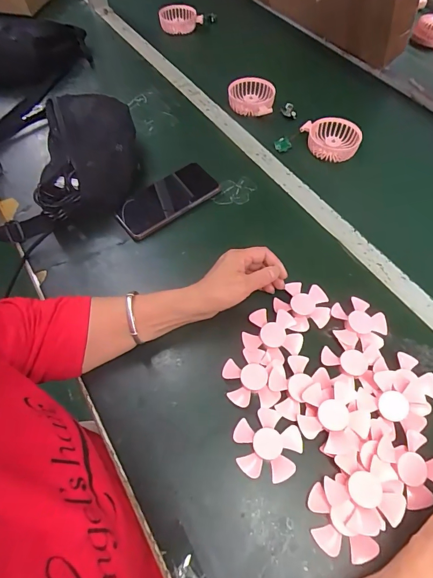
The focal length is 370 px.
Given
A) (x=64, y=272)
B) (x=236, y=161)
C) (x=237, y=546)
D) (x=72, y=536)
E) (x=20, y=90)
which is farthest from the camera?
(x=20, y=90)

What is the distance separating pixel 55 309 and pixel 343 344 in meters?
0.34

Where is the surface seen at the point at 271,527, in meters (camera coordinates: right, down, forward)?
(0.054, 0.234, 0.363)

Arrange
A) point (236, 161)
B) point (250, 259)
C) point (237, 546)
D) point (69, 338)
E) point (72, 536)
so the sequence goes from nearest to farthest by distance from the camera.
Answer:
point (72, 536)
point (237, 546)
point (69, 338)
point (250, 259)
point (236, 161)

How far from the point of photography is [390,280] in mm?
503

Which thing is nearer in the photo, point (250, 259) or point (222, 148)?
point (250, 259)

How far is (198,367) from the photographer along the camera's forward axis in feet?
1.47

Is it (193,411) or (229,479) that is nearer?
(229,479)

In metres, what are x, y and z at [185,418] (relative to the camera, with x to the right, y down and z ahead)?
(-0.036, 0.149, 0.424)

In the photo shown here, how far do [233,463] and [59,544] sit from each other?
0.605ft

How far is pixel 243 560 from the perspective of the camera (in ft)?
1.15

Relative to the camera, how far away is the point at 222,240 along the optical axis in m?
0.55

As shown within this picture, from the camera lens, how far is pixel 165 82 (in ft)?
2.46

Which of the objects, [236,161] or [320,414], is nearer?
[320,414]

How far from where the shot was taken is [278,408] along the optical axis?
41.4 centimetres

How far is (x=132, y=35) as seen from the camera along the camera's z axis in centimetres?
82.7

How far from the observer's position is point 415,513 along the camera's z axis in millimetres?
363

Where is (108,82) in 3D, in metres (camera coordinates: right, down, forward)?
(-0.223, -0.424, 0.760)

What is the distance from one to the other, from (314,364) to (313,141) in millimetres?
401

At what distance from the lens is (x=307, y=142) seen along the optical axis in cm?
64.2

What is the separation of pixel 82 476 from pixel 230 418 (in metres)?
0.17

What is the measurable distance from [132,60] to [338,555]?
91.0 centimetres

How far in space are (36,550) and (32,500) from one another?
0.101 ft
